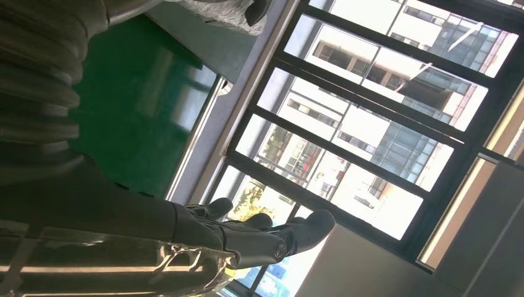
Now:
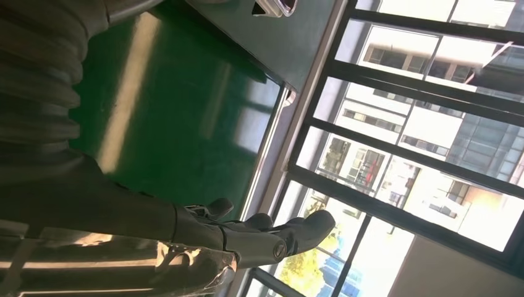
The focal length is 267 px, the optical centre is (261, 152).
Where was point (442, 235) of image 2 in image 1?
[358, 225]
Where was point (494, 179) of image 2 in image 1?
[404, 179]
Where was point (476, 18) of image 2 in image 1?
[410, 33]
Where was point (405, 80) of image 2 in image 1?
[344, 82]
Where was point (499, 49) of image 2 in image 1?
[423, 67]
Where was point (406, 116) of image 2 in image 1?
[342, 115]
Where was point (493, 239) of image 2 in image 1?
[396, 230]
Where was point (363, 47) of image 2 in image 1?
[313, 44]
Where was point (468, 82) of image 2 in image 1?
[398, 91]
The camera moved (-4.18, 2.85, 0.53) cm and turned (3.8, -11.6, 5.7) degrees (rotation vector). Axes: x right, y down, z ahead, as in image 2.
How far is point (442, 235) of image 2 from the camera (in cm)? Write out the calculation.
Match in image 1: (358, 225)
Lens distortion: small
Corrected for the turn = (358, 225) rotated by (-3.8, 11.6, -5.7) degrees = (437, 239)
Parallax in x = 437 - 442 = -5 px, too small to triangulate
Depth ≈ 204.5 cm
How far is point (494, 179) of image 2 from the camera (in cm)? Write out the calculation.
Match in image 1: (404, 179)
Lens distortion: small
Corrected for the turn = (404, 179) rotated by (-3.8, 11.6, -5.7) degrees = (488, 183)
Parallax in x = 488 - 494 = -6 px, too small to triangulate
Depth ≈ 194.8 cm
